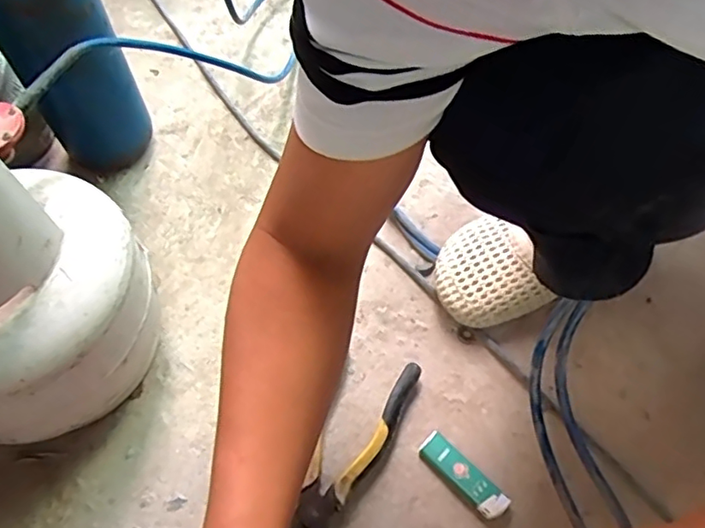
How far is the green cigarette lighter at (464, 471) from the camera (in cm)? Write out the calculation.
Edge pixels: (425, 440), (504, 515)
Actual span ≈ 9.3 cm
Span in pixels = √((504 - 425)² + (515 - 440)²) = 109 px
Focal length ≈ 580 px
Distance from the camera = focal length × actual span / span in pixels = 580 × 9.3 / 109 = 49.5 cm
